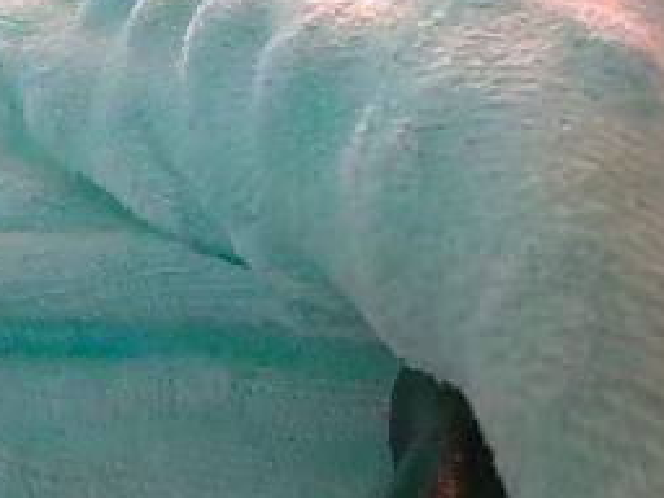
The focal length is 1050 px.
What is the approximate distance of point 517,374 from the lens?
61mm

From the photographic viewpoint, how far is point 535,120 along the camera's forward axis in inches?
2.64

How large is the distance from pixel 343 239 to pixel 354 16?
0.02 meters

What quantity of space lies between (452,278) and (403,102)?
15mm

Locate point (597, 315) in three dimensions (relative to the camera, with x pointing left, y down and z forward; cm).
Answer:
(-1.6, 0.4, 6.0)

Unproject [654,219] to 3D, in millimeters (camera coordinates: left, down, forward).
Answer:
(-20, -2, 63)

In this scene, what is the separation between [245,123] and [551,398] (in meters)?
0.05

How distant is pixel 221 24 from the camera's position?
0.343 ft

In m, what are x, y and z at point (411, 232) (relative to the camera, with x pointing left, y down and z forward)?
(-0.005, -0.001, 0.071)

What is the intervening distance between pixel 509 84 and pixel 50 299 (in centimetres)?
6.0

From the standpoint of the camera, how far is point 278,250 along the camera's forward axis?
3.84 inches

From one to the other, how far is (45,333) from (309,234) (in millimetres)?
37

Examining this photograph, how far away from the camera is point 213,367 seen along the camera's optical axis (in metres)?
0.11

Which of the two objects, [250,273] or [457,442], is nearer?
[457,442]

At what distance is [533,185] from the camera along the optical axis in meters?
0.06

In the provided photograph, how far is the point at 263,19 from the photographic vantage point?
0.10 m

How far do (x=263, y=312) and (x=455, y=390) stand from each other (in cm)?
4.1

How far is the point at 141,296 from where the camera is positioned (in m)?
0.11

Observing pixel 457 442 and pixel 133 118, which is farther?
pixel 133 118

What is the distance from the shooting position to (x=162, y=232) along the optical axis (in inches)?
4.45
